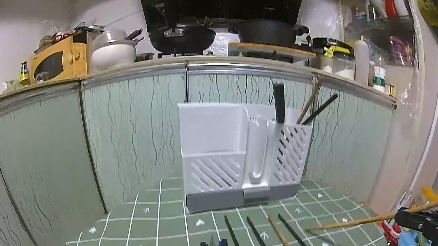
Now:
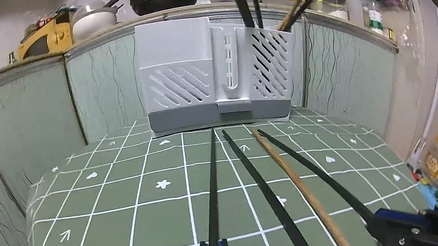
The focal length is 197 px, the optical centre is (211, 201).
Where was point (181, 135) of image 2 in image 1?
[212, 214]
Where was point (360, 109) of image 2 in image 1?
[355, 164]
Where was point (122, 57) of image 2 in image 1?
[140, 98]
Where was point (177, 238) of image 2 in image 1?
out of view
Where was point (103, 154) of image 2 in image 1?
[142, 223]
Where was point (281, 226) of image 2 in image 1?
out of view
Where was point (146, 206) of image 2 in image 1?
out of view
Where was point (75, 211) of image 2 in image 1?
out of view
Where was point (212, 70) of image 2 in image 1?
[244, 162]
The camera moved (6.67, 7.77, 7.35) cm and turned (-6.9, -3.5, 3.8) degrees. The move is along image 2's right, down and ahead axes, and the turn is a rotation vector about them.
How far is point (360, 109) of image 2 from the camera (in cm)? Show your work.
Same point in image 1: (355, 164)
Lens distortion: too large to triangulate
Estimated depth ≈ 53.0 cm
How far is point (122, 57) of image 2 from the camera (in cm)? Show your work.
Same point in image 1: (140, 98)
Lens distortion: too large to triangulate
Estimated depth ≈ 50.1 cm
